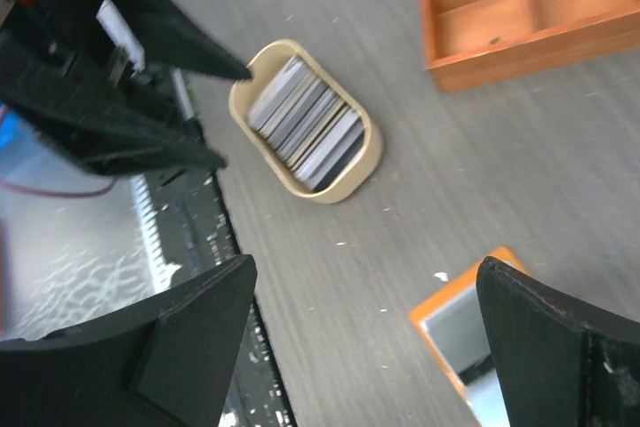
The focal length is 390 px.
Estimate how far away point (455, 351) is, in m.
0.314
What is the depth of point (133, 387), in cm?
7.3
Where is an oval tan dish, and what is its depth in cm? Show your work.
Pixel: (282, 49)
Endpoints: (266, 161), (340, 87)
Size in the image = sqrt((340 - 266)^2 + (161 - 87)^2) = 105 px
Real size ≈ 10.3 cm
Depth = focal length * real size / size in the image = 390 * 10.3 / 105 = 38.3 cm
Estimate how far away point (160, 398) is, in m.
0.082
